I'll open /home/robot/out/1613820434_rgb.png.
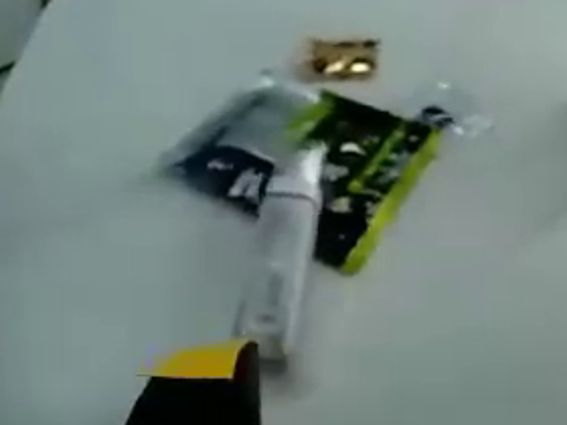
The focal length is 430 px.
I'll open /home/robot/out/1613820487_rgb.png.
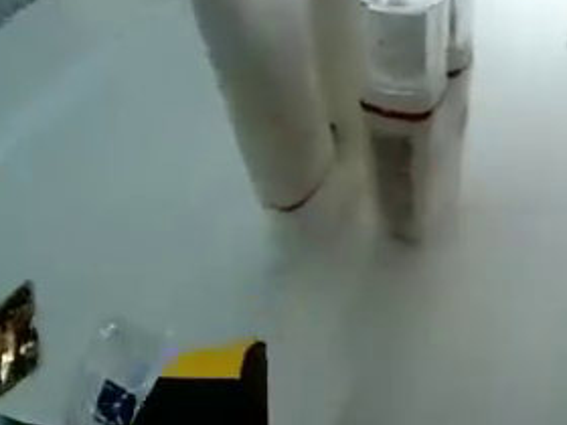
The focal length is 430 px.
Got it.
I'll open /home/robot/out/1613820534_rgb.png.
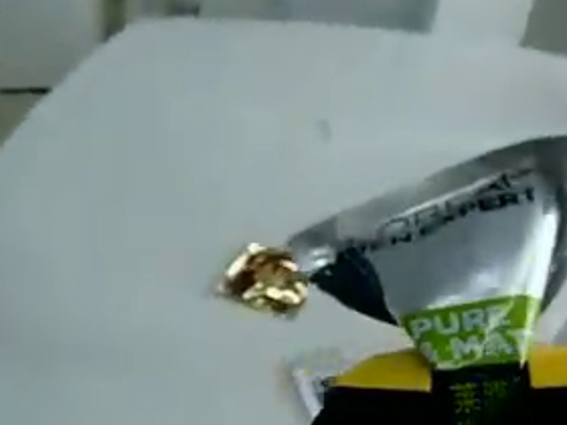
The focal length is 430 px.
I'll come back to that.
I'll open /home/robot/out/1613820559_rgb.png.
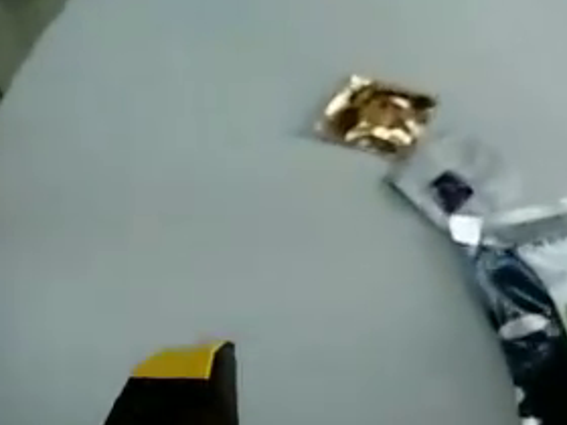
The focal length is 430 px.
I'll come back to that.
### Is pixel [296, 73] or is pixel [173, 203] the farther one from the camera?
pixel [296, 73]

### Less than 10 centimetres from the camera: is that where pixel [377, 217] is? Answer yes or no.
No

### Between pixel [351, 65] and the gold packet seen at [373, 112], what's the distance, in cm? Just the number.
5.2

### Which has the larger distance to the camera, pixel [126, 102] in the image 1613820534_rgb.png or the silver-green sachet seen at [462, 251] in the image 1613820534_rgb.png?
pixel [126, 102] in the image 1613820534_rgb.png

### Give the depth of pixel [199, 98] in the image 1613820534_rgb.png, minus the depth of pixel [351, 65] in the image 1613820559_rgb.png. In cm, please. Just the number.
28.4

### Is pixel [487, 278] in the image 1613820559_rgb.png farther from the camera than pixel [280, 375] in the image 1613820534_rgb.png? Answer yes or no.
No

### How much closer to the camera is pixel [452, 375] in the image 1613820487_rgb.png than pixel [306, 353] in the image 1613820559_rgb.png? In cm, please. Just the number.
3.9

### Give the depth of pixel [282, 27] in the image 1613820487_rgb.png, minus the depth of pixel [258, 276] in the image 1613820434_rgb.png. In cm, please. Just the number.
-5.6

